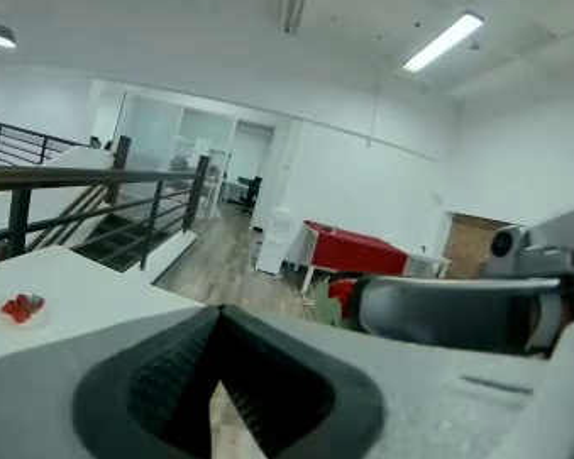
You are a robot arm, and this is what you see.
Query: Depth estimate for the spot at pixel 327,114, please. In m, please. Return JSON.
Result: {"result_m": 3.643}
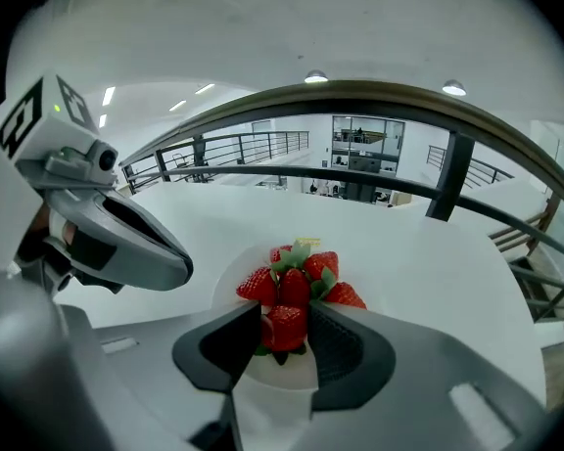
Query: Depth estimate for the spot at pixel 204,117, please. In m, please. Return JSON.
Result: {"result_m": 0.450}
